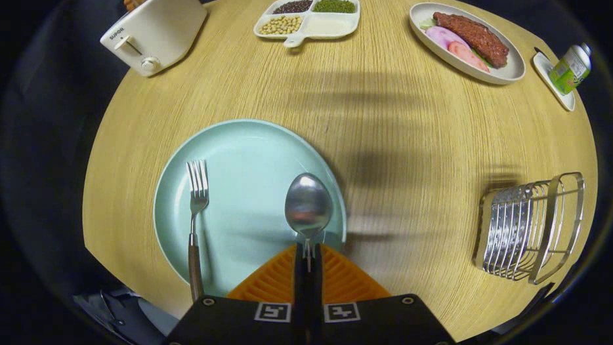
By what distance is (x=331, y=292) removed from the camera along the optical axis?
87 millimetres

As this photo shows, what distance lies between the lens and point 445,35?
7.63 inches

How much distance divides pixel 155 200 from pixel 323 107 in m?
0.229

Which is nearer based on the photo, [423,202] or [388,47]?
[423,202]

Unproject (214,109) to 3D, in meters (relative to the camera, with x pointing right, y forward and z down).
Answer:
(-0.122, 0.253, -0.093)

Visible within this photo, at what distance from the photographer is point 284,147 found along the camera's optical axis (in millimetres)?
209

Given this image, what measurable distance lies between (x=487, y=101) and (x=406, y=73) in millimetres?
116

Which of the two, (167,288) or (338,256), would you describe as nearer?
(338,256)

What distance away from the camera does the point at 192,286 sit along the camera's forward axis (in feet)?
0.522

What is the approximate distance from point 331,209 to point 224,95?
216 millimetres

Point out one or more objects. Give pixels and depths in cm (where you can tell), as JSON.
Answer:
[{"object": "wire cutlery holder", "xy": [531, 227]}, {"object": "spoon", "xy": [308, 207]}, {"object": "pale blue plate", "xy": [241, 178], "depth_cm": 21.6}, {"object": "white toaster", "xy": [155, 30], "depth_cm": 19.9}, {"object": "saucer", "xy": [566, 100]}, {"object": "fork", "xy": [199, 199], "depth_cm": 21.5}]

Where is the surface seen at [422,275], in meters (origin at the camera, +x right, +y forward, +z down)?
(0.115, 0.170, 0.122)

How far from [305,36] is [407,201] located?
0.873 feet

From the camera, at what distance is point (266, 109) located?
0.239 m

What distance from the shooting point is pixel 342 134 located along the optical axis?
0.215 metres

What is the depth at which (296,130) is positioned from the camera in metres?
0.226

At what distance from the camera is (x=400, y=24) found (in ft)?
0.761

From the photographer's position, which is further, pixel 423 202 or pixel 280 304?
pixel 423 202
